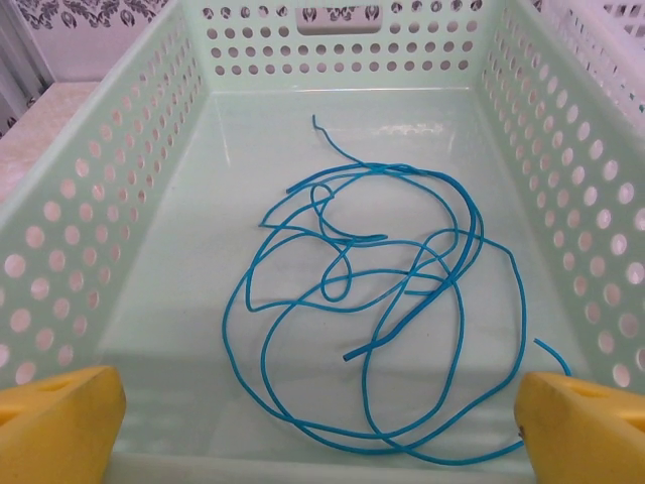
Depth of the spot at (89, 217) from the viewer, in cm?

around 18.4 cm

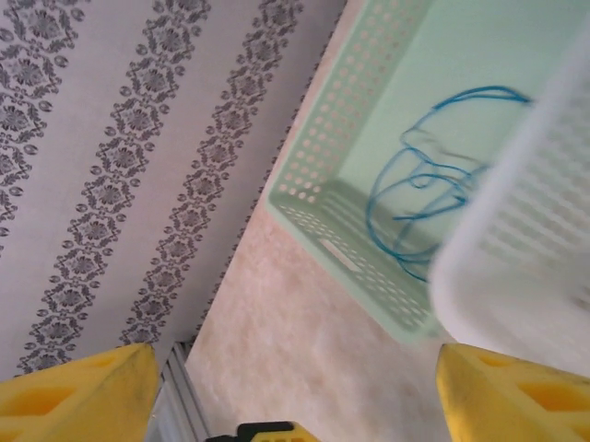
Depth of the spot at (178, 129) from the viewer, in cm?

around 55.1 cm

